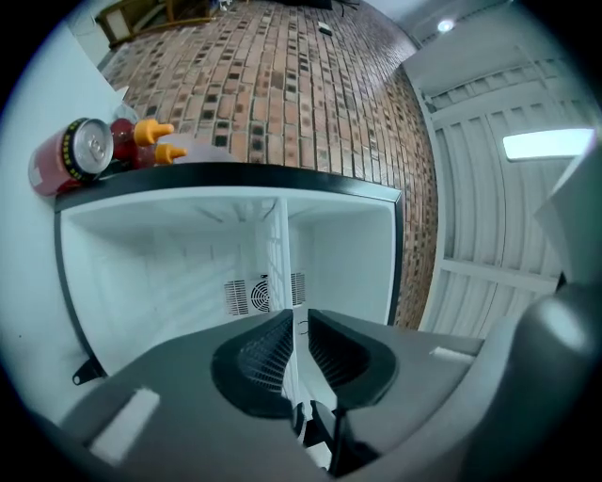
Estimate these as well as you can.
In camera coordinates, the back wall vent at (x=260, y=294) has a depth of 31.2cm.
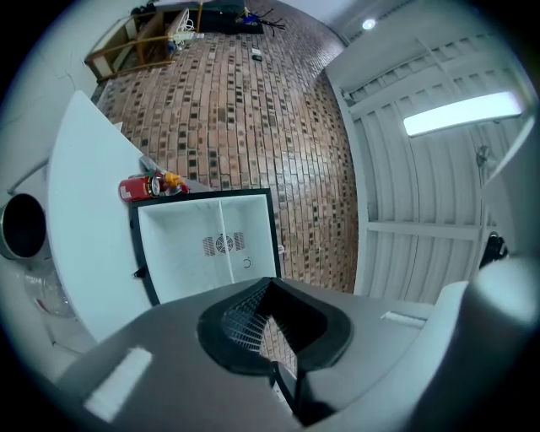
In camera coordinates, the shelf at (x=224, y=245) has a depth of 57.0cm.
